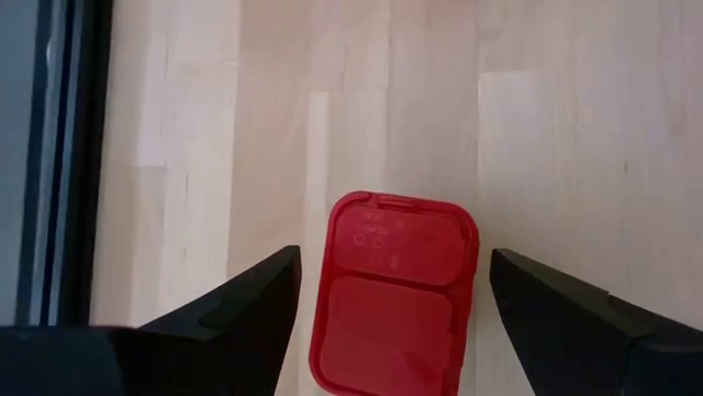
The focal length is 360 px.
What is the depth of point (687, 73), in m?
0.170
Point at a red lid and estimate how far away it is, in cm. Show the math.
Location: (401, 249)
Edges: (320, 288), (469, 309)
Size in the image = √((469 - 320)² + (309 - 288)²) = 150 px
Real size ≈ 4.7 cm
Distance = focal length × real size / size in the image = 360 × 4.7 / 150 = 11.3 cm
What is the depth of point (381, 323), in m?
0.111
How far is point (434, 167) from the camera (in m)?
0.193
